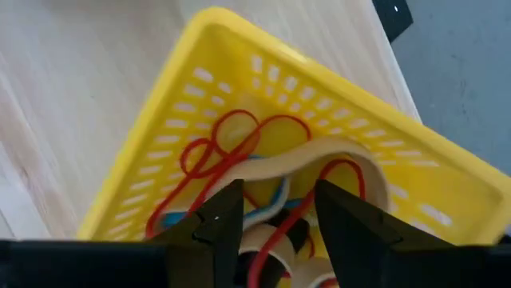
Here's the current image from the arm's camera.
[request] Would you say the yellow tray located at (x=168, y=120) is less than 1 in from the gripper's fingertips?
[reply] No.
